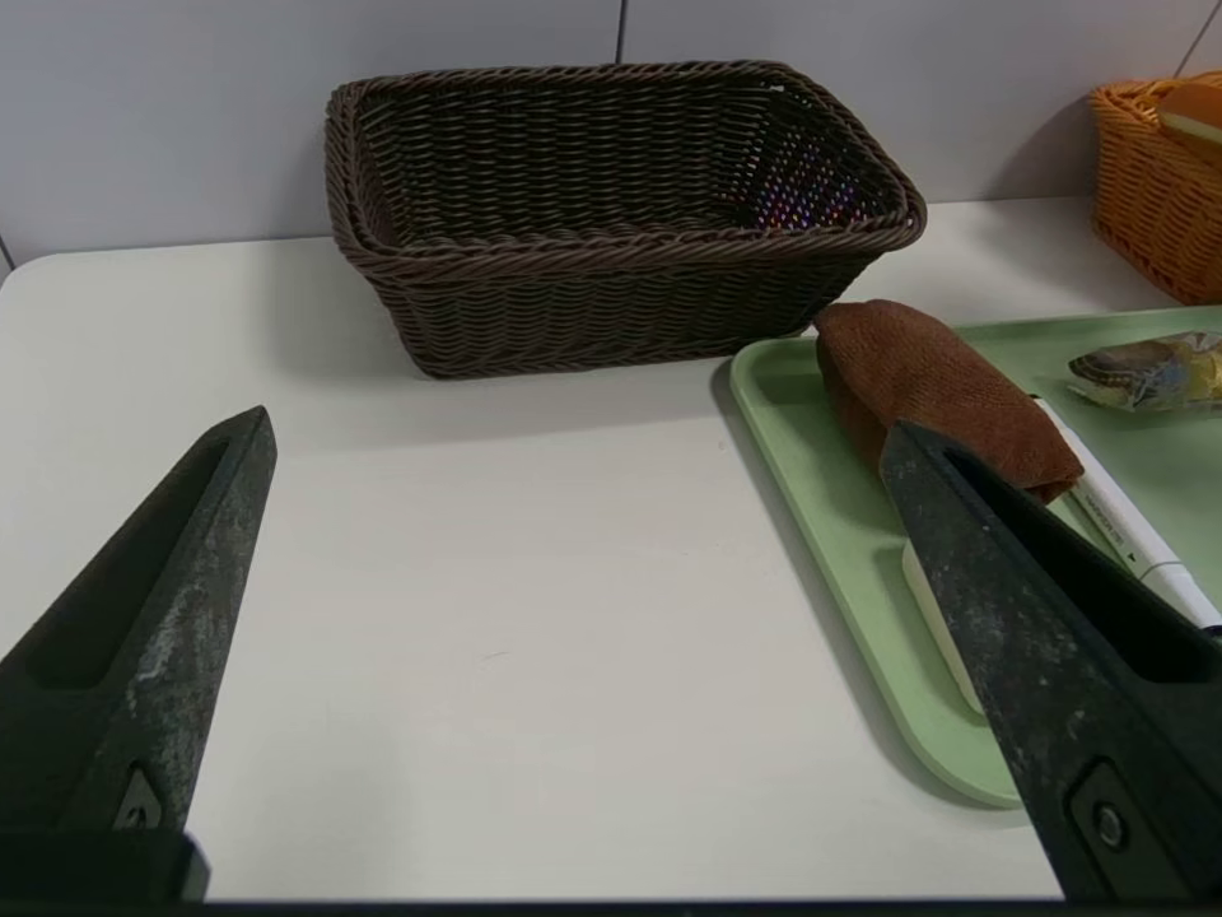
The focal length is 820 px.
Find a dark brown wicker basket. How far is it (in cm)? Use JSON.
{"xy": [612, 214], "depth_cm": 56.2}
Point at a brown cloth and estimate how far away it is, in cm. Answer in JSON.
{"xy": [906, 373], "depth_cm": 37.8}
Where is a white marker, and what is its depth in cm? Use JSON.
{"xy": [1144, 552], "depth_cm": 36.3}
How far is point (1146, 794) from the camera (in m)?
0.071
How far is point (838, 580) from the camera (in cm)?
35.4
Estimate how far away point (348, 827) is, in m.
0.292
